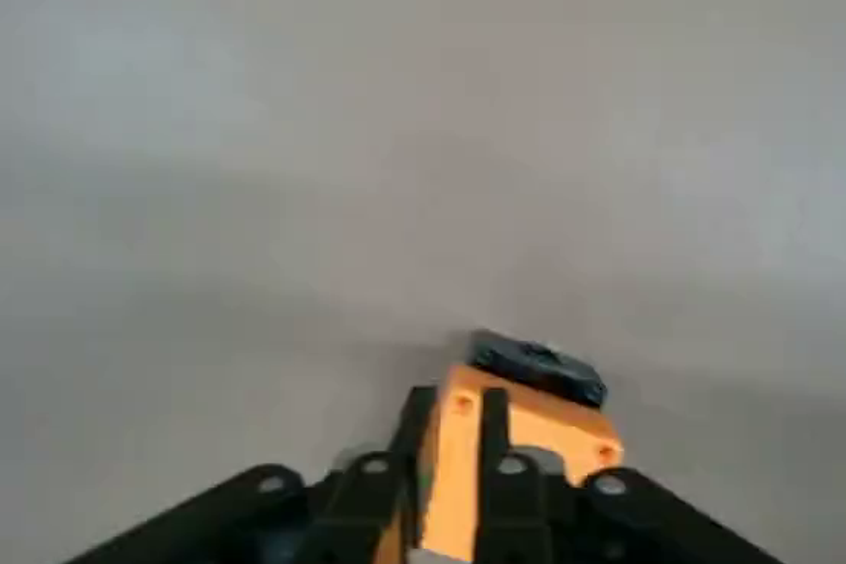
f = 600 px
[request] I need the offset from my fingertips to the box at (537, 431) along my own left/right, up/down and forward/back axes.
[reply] Right: 2.6 centimetres / down: 5.0 centimetres / forward: 9.4 centimetres
